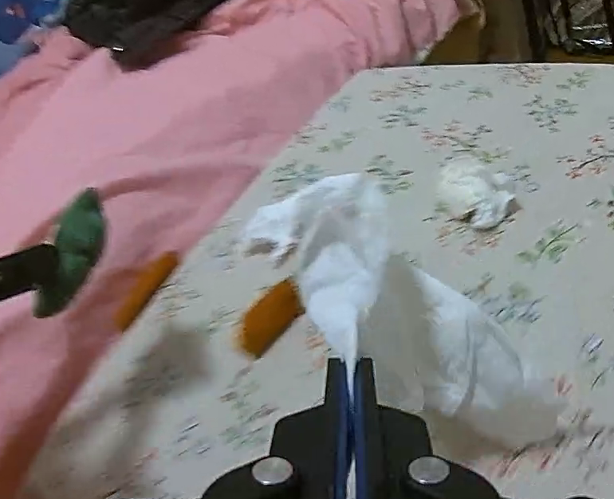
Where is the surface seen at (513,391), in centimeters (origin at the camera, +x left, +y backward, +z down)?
(-7.3, -15.7, 5.1)

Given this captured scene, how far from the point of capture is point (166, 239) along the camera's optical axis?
0.39m

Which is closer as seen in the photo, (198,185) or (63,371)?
(63,371)

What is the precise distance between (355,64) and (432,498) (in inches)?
21.13

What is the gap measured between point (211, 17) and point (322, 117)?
36.0 cm

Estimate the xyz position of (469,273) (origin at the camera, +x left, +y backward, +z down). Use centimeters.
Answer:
(-9.0, -26.2, 1.3)

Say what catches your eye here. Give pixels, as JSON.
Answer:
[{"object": "white tissue", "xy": [391, 311]}]

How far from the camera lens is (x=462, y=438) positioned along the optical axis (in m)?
0.19

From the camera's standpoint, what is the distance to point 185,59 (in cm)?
63.1

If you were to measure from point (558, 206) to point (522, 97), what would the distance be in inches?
5.67

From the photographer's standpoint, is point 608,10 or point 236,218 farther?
point 608,10

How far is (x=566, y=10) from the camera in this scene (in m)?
1.17

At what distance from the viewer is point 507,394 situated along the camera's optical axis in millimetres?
157

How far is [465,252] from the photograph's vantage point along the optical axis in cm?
27.4

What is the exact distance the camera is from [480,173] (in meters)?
0.29

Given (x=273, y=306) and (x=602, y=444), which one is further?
(x=273, y=306)

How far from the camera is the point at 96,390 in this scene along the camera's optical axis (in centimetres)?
30.3

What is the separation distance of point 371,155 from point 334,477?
0.33m
